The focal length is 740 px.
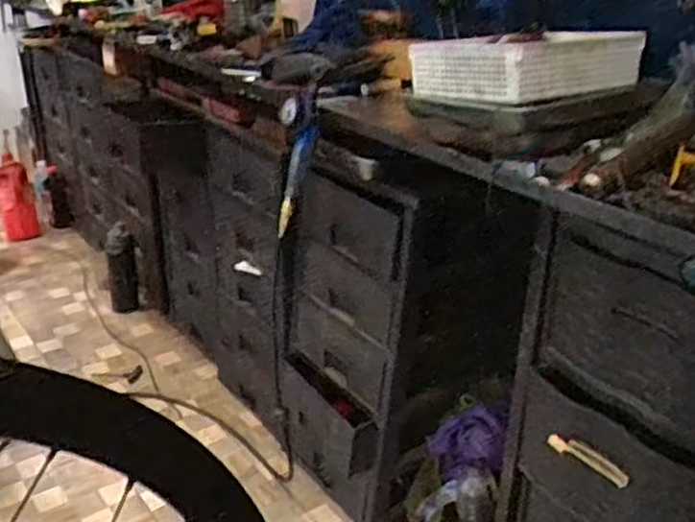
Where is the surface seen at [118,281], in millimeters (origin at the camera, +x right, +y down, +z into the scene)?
(-748, 67, 2402)

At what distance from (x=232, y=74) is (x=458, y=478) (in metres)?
0.985

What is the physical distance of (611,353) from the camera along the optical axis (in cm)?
100.3

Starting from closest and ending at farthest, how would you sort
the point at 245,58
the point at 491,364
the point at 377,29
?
the point at 491,364 < the point at 377,29 < the point at 245,58

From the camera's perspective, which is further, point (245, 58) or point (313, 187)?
point (245, 58)

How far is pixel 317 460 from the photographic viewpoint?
1691 mm

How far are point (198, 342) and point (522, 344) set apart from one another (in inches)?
55.07

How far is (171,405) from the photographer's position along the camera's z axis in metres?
2.040

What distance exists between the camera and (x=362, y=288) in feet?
4.759

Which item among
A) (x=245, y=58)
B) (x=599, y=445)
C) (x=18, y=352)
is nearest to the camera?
(x=599, y=445)

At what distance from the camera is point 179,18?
2.069m

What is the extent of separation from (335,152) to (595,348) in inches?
24.09

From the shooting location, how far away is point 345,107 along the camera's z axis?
1.479 metres

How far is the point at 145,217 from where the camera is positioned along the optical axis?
2406 mm

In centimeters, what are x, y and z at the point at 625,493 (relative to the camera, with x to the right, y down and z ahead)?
(37.4, 31.4, 99.0)

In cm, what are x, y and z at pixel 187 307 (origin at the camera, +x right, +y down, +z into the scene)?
(-48.7, 14.2, 224.0)

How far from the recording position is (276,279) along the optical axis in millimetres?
1661

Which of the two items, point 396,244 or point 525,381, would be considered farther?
point 396,244

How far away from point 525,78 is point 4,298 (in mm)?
2045

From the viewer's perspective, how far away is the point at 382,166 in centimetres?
130.4

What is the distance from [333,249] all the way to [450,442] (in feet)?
1.474

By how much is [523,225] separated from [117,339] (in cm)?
160.3
